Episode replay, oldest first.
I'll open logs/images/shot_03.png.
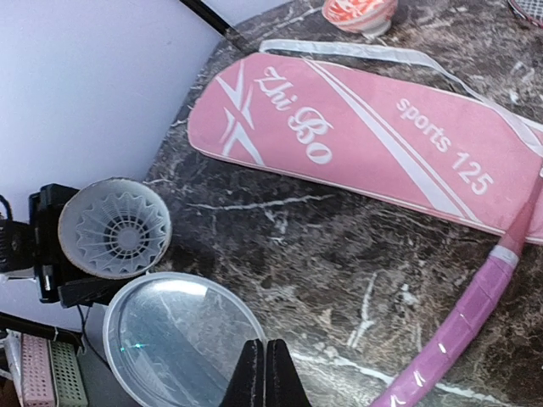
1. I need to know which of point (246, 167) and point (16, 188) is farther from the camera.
point (16, 188)
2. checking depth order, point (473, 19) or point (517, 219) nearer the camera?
point (517, 219)
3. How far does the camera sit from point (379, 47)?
31.2 cm
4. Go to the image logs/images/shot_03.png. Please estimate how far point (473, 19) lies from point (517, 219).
26.2 cm
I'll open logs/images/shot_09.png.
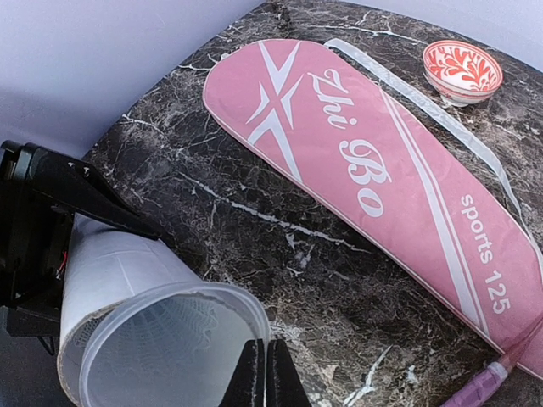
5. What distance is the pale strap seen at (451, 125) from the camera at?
30.8 cm
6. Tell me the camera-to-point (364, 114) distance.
35.3 cm
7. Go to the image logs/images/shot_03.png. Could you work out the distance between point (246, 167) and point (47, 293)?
30.5 cm
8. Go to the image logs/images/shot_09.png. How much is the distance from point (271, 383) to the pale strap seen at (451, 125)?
36.9 cm
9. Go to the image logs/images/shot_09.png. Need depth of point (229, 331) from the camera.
10.5 cm
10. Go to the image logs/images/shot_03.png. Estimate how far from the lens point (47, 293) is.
20.1 cm
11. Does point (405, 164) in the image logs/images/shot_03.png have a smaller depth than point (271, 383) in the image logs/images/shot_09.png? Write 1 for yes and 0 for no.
0
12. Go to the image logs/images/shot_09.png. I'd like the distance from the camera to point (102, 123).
54.3 cm
